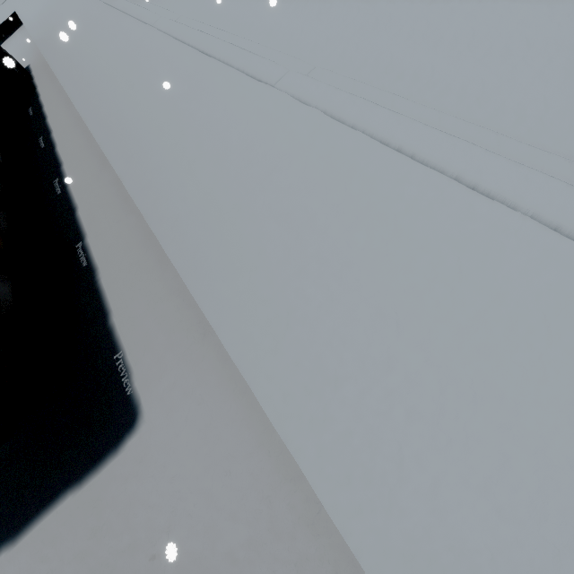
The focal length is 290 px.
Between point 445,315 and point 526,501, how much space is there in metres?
1.12

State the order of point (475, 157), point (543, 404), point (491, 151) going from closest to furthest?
point (543, 404) → point (475, 157) → point (491, 151)

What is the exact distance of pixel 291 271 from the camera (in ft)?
8.88

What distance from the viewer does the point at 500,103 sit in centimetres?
290

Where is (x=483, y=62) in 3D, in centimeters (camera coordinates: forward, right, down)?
(316, 217, -248)

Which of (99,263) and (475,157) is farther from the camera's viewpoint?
(99,263)

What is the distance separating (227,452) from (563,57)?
5080 millimetres

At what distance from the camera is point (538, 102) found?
9.07ft

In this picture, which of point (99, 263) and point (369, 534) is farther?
point (99, 263)

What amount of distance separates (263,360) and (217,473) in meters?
1.23

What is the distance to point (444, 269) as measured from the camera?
2219 mm

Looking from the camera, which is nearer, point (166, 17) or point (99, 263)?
point (99, 263)

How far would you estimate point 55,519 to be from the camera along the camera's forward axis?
10.3 feet

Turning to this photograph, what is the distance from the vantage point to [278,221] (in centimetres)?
299

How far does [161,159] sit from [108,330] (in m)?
2.59

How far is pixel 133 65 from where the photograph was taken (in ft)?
19.8

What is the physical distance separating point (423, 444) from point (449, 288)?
1100mm

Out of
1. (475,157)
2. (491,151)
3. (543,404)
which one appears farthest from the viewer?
(491,151)

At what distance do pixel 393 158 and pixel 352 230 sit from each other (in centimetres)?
86

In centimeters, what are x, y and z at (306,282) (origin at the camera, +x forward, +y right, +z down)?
(260, 17, -4)

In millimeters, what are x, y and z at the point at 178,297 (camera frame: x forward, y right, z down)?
(3732, -1417, 134)

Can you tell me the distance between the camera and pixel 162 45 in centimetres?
591

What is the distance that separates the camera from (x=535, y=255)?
80.0 inches
